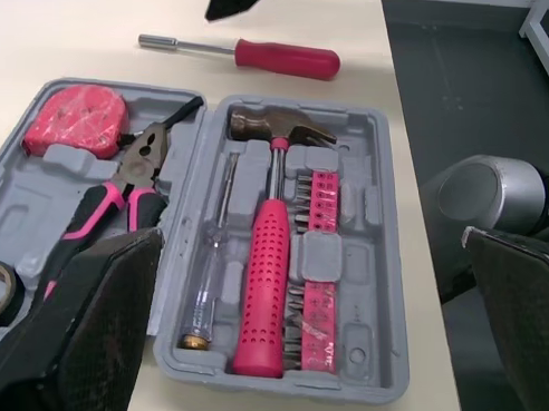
Query: The spot at pixel (172, 90) and the spot at pixel (277, 354): which is further from the camera? Answer in JSON.
Result: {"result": "spot at pixel (172, 90)"}
Query: Measured from the camera, is the spot at pixel (258, 344) farther than the spot at pixel (26, 108)? Answer in JSON.
Result: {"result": false}
Query: Quick check: how far is the spot at pixel (258, 344) from the spot at pixel (26, 108) in inches? Answer in JSON.
Result: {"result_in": 8.9}
Query: How distant is the spot at pixel (310, 370) from the spot at pixel (172, 90) in inches? Answer in JSON.
Result: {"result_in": 8.3}
Query: how far apart the spot at pixel (271, 377) and the spot at pixel (342, 370)
In inches, please. Answer in JSON.
Result: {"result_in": 1.4}
Query: Estimate the distance between the camera and the spot at pixel (342, 370). In inches, please. Answer in JSON.
Result: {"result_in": 8.5}
Query: From this vantage point, how far off is the spot at pixel (271, 377) in inches? Answer in JSON.
Result: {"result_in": 8.0}
